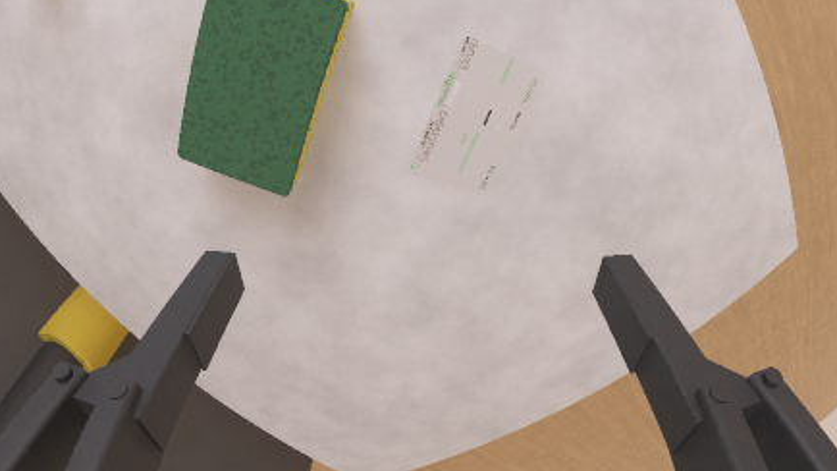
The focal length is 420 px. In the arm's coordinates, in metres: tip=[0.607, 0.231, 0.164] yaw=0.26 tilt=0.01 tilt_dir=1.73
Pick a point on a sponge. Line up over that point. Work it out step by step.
Sponge: pixel (259, 76)
Going straight down, the gripper lands at: (417, 108)
Offset right in the picture ≈ -0.083 m
Offset up in the picture ≈ 0.026 m
Picture right, in the arm's axes = (cos(yaw), sin(yaw)) = (cos(0.26), sin(0.26)) = (0.966, 0.257)
Picture up, in the arm's axes = (-sin(yaw), cos(yaw)) = (-0.257, 0.966)
Move = offset right × picture right + offset up × picture up = -0.083 × (0.966, 0.257) + 0.026 × (-0.257, 0.966) = (-0.087, 0.004) m
Goal = tip + move = (0.607, 0.231) + (-0.087, 0.004) = (0.520, 0.235) m
Length of the move = √((-0.087)² + 0.004²) = 0.087 m
Lined up to begin with (within 0.02 m)? 0.087 ≥ 0.02, so no
